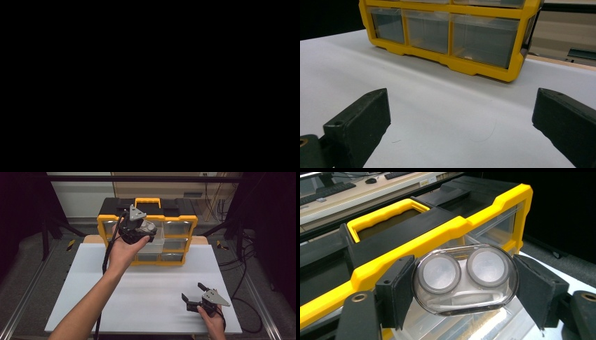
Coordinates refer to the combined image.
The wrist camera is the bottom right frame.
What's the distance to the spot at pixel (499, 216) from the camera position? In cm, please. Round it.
21cm
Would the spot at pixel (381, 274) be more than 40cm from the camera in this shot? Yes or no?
no
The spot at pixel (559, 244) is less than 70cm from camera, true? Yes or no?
no
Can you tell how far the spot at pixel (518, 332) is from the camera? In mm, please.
362mm
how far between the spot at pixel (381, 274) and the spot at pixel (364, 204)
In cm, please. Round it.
111cm
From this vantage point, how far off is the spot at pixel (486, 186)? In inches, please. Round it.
10in
